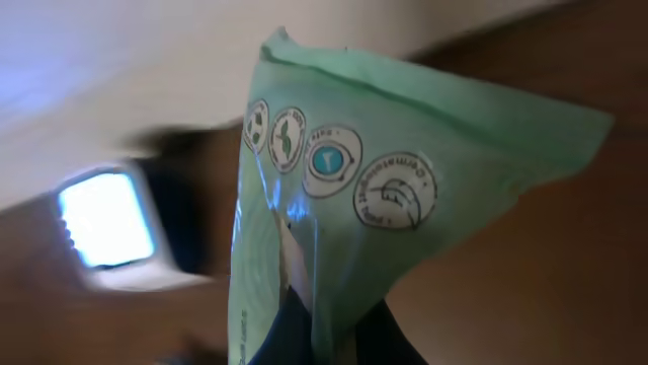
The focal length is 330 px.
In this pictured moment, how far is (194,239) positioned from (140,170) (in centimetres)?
8.1

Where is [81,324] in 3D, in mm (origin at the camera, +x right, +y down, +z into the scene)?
(-282, 169, 382)

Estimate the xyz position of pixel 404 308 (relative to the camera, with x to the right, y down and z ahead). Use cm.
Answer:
(6.4, 9.7, 25.0)

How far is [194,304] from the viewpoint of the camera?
1.064 ft

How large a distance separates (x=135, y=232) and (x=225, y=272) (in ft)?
0.291

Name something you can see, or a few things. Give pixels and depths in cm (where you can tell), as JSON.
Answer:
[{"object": "scanner", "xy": [101, 219], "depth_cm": 28.1}, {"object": "packet", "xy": [344, 193]}]

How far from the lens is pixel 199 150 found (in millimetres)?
353

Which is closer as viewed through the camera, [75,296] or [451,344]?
[451,344]

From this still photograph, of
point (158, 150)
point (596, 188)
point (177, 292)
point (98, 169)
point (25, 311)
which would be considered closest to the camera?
point (596, 188)

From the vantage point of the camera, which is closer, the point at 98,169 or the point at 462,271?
the point at 462,271

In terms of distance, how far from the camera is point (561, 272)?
21.6 cm

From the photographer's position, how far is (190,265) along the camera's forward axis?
0.296 metres

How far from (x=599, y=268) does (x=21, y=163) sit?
0.546m

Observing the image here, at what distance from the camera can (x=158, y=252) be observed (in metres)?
0.268

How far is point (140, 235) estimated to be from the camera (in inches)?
10.63

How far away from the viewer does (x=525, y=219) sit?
8.97 inches

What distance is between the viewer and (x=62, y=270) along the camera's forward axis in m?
0.412

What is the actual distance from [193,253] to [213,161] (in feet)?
0.314
